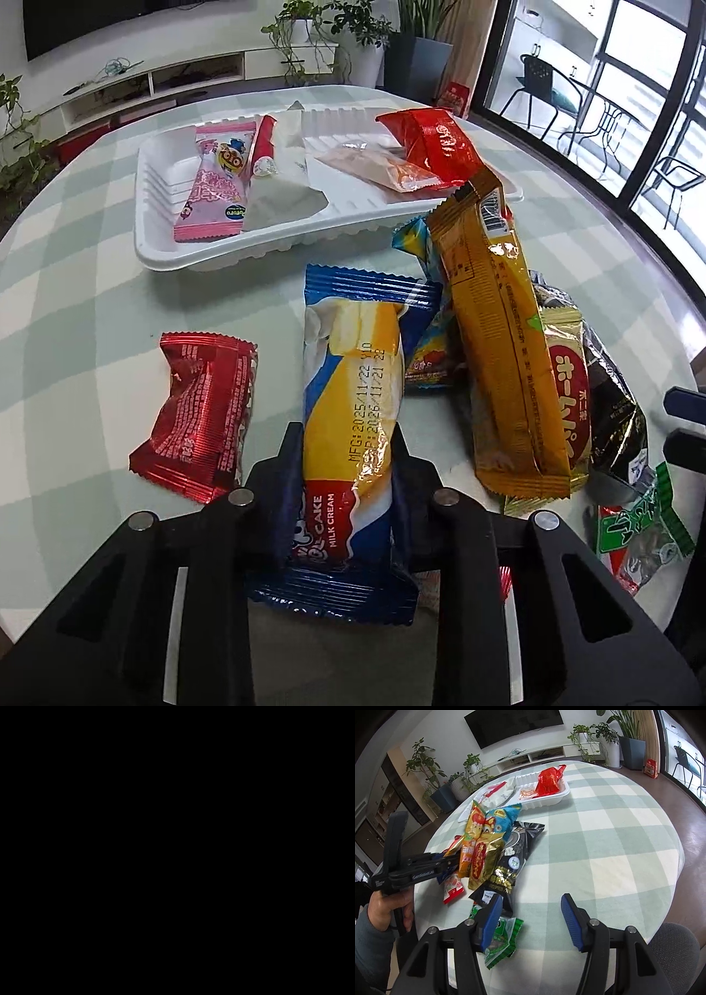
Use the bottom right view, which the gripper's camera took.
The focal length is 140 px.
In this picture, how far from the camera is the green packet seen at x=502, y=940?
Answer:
0.118 meters
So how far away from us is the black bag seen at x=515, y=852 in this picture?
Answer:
0.162 meters
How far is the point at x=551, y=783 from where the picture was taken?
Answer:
0.244 meters
